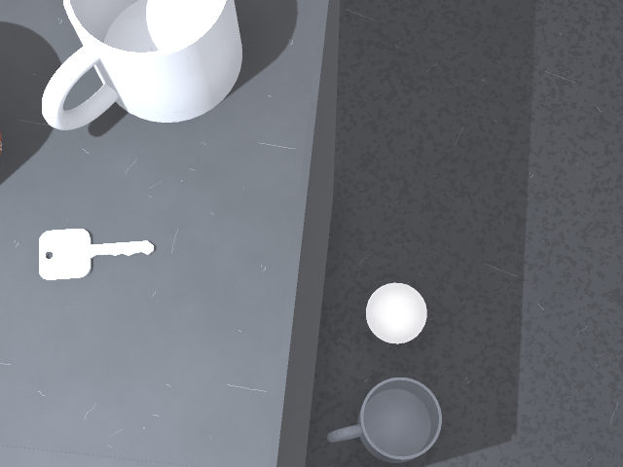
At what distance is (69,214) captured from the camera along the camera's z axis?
1.616ft

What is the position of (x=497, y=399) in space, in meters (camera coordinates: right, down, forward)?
(0.211, 0.188, 1.080)

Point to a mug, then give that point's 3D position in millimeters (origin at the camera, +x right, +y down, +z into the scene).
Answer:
[153,76], at (-75, -74, 452)

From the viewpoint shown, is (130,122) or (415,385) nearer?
(130,122)

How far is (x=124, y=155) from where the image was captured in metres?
0.501

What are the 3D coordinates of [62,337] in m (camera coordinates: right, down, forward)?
(-0.124, 0.052, 0.475)

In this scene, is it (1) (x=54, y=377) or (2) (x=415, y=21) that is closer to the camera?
(1) (x=54, y=377)

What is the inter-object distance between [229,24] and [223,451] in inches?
8.10

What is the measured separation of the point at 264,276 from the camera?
482mm

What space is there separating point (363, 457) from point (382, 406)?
0.061 meters

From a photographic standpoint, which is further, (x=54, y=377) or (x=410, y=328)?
(x=410, y=328)

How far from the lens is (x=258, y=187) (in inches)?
19.51

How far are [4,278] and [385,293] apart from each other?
2.030ft

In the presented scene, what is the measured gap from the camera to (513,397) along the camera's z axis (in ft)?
3.546

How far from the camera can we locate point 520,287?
1116 millimetres

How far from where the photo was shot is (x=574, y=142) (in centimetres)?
116.5

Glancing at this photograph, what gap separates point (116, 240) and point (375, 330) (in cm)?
60.4

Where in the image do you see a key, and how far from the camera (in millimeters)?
(78,253), 484 millimeters

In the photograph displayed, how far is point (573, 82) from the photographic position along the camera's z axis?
118.7 cm
